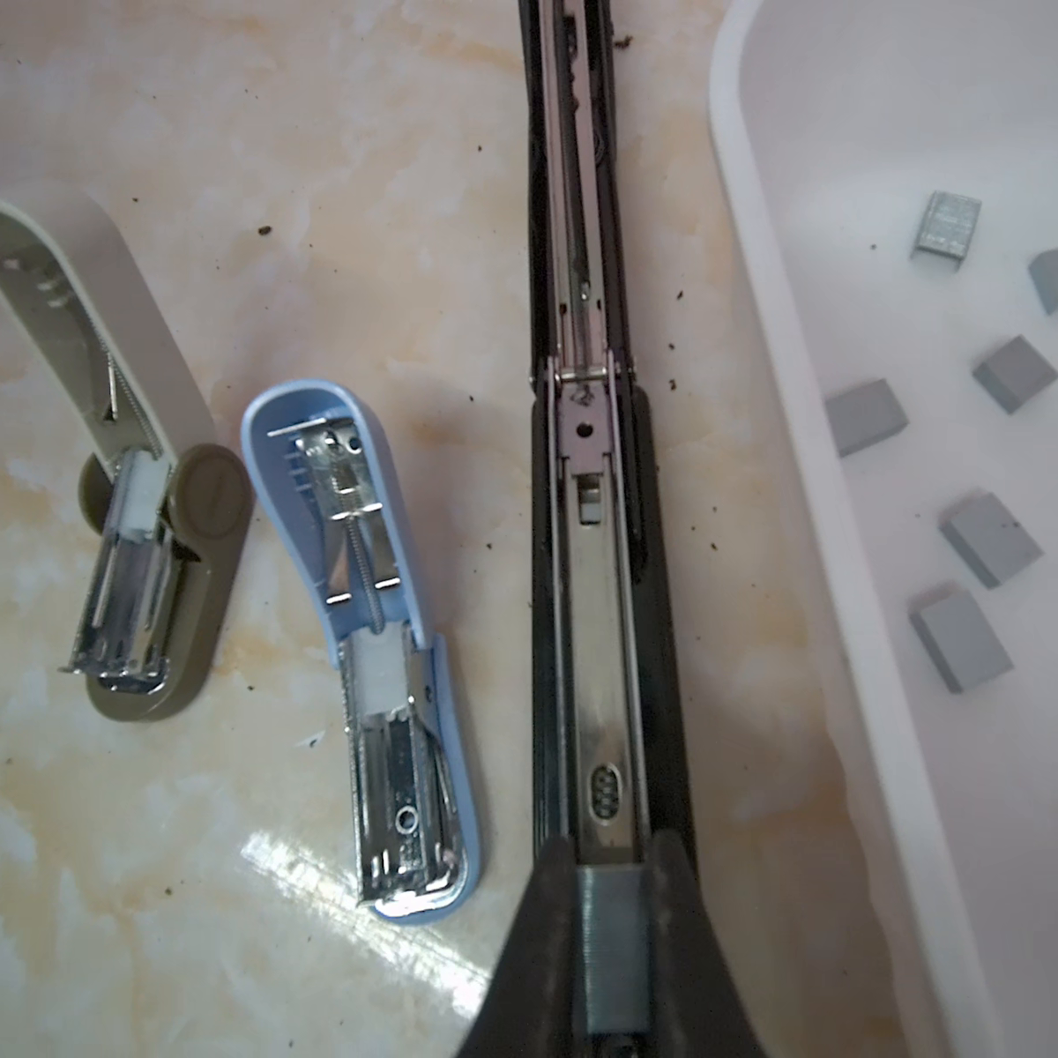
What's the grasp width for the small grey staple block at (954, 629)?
15 mm

